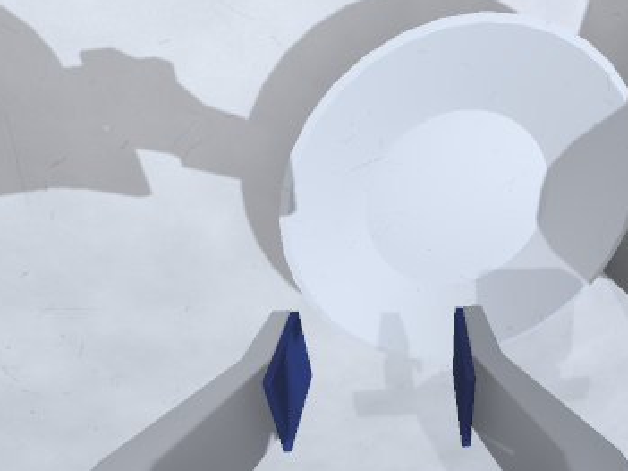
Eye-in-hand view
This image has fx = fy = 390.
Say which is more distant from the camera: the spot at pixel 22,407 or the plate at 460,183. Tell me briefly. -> I think the spot at pixel 22,407.
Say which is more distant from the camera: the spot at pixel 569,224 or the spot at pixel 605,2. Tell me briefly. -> I think the spot at pixel 569,224.
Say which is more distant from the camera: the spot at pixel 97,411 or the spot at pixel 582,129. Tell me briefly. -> I think the spot at pixel 97,411.
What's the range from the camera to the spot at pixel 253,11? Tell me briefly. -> It's roughly 145 mm from the lens.
